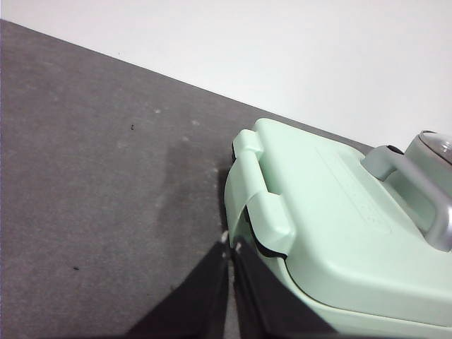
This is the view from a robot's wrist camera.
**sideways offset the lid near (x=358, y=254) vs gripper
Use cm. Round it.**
9 cm right

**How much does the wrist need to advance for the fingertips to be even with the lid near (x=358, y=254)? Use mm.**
93 mm

